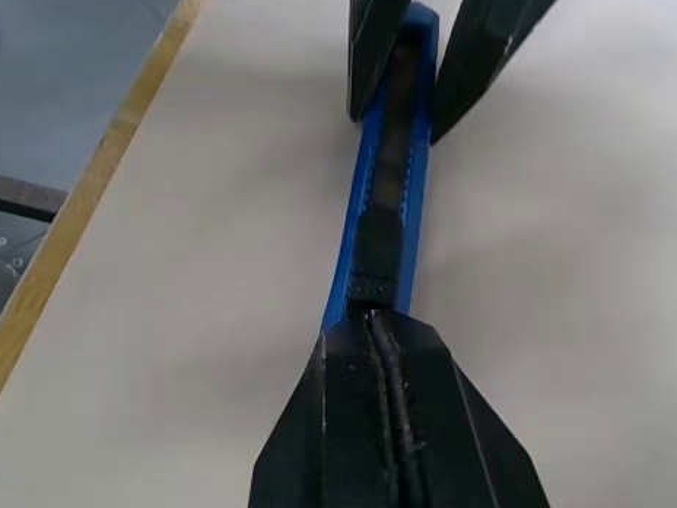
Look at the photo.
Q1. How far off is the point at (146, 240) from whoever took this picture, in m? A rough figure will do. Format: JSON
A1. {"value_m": 0.13}

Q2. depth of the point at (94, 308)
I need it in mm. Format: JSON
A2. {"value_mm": 117}

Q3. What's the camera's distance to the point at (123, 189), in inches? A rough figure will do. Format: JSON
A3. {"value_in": 5}

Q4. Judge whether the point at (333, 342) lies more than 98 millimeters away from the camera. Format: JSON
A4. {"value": false}

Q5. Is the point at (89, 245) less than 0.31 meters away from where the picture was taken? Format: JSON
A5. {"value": true}

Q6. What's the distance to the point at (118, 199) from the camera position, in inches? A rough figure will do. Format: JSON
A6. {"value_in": 5}

